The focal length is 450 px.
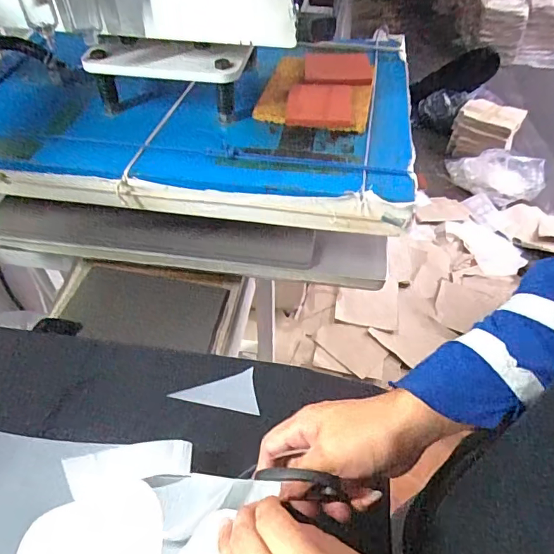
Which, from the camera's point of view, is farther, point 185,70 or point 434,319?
point 434,319

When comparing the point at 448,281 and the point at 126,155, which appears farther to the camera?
the point at 448,281

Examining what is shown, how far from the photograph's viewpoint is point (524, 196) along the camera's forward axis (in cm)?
218.1

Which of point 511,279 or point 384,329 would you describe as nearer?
point 384,329

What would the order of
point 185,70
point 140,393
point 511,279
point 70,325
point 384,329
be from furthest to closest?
point 511,279 → point 384,329 → point 70,325 → point 185,70 → point 140,393

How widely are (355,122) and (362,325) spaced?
3.637 feet

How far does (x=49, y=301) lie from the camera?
1199 millimetres

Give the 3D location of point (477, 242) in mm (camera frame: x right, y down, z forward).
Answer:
(871, -150, 1959)

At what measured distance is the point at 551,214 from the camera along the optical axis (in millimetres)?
2167

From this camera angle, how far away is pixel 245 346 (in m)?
1.280

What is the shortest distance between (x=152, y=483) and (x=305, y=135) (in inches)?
16.18

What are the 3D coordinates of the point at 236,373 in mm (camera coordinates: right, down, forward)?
(-41, 99, 462)

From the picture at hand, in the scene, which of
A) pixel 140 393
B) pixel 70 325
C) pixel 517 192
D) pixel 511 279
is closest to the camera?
pixel 140 393

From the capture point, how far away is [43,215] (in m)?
0.620

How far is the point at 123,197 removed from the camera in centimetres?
51.7

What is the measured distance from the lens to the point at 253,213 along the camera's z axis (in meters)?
0.506

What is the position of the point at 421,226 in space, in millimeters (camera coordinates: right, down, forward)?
(627, -218, 1957)

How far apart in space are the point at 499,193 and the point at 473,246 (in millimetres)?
421

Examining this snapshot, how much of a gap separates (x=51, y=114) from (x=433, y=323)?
135.1 cm

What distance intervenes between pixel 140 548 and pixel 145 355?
0.183 meters

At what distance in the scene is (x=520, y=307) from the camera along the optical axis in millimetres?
337

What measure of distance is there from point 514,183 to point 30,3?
7.338 ft

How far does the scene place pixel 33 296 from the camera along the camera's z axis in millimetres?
1245
